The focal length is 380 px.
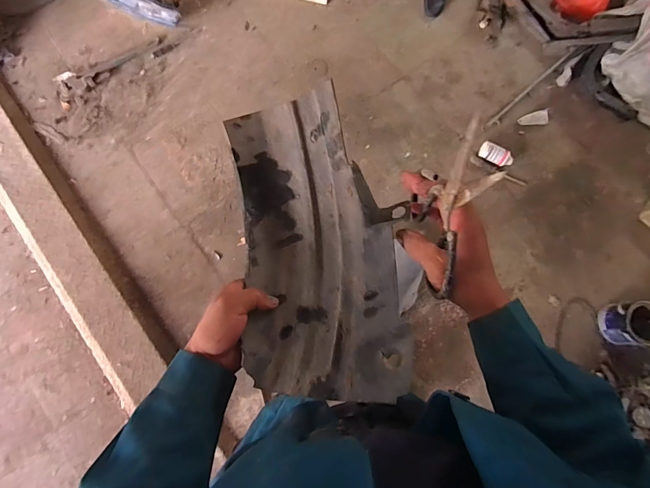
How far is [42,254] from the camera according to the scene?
150.6 cm

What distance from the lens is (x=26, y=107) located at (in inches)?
65.67

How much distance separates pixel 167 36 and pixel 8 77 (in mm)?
730

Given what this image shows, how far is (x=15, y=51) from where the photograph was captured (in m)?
1.706

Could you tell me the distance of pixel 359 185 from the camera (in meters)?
0.481

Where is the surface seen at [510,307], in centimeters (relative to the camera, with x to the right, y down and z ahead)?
(20.7, 7.1, 43.2)

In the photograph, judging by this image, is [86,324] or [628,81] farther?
[628,81]

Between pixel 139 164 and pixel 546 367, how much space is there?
168.9 cm

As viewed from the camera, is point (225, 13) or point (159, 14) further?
point (225, 13)

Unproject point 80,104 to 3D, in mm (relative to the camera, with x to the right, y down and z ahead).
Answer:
(-1104, -628, 1692)

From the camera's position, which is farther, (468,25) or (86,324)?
(468,25)

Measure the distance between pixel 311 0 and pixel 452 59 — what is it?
731mm

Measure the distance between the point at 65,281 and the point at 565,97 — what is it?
7.492 feet

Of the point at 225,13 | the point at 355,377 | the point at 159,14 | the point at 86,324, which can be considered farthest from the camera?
the point at 225,13

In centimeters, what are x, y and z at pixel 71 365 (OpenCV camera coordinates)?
(-98.9, 47.1, 146.2)

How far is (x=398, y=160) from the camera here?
5.803 ft

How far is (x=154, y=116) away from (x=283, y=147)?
146.5 centimetres

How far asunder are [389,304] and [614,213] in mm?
1650

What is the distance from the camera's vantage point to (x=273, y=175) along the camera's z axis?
0.536m

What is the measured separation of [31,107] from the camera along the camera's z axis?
1.671 meters

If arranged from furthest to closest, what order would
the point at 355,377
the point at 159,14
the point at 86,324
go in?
the point at 159,14 → the point at 86,324 → the point at 355,377

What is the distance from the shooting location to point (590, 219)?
1.619 m

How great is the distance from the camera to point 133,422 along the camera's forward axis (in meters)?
0.407
